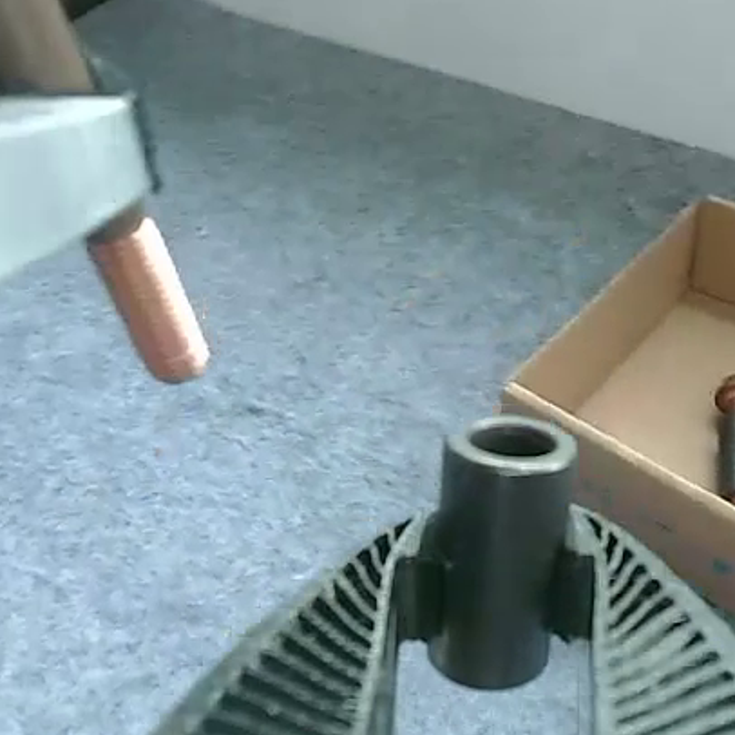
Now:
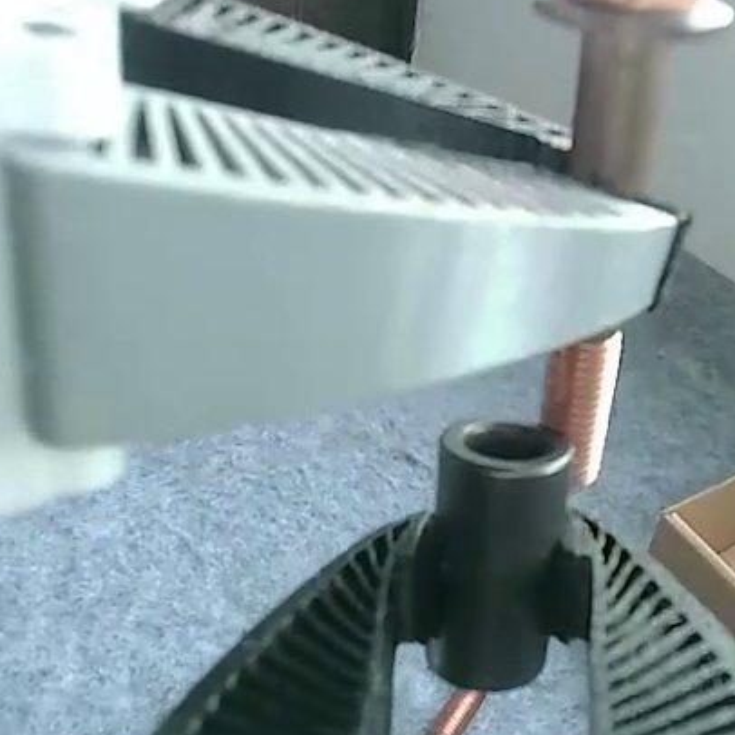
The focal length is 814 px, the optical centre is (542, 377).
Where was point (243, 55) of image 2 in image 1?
moved
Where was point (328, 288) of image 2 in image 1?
out of view
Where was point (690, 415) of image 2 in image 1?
[534, 264]
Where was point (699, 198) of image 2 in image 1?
[487, 26]
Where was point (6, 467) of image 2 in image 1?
out of view
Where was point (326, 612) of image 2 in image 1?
on the gripper
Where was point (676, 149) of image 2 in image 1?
out of view
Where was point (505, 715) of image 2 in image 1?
hidden
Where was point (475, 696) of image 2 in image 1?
hidden
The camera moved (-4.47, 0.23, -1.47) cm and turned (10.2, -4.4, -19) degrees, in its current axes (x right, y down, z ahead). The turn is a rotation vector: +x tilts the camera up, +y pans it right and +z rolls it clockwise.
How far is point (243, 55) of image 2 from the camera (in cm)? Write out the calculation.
Same point in image 1: it moved, so can't triangulate
Estimated depth ≈ 9.6 cm
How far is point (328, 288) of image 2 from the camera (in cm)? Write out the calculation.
Same point in image 1: out of view, so can't triangulate
Estimated depth ≈ 6.8 cm
